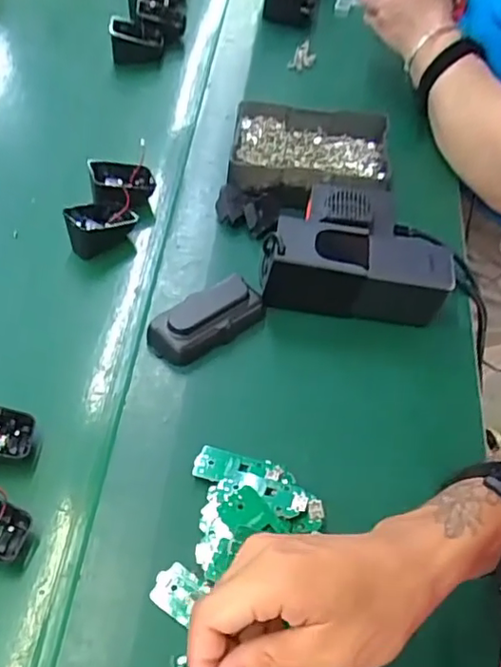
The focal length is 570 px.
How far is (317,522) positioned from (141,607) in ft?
0.455

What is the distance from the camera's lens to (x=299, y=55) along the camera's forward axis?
86.5cm

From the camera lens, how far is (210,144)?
2.388ft

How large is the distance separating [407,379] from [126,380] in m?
0.238

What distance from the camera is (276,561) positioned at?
0.784 feet

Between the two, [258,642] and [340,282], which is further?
[340,282]

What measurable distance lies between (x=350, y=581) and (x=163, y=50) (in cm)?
80.6

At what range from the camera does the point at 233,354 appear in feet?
1.688

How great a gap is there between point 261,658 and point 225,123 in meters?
0.663

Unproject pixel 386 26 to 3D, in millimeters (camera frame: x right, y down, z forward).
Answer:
(147, -342, 797)

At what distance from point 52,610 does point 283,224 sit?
0.383 m

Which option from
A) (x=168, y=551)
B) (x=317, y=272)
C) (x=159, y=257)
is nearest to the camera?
(x=168, y=551)

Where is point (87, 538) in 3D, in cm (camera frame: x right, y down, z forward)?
(-12.2, 15.4, 39.8)

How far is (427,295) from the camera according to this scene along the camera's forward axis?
0.546 m

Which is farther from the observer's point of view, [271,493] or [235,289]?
[235,289]

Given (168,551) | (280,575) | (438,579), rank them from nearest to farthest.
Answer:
1. (280,575)
2. (438,579)
3. (168,551)

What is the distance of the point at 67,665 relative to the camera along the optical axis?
0.328 m

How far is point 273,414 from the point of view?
0.476 meters

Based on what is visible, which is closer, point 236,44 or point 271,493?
point 271,493

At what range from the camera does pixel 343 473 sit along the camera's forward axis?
448 millimetres

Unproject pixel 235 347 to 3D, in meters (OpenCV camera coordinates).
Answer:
(-0.015, 0.015, 0.522)

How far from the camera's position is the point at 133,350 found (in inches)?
20.28

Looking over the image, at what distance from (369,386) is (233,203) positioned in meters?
0.245
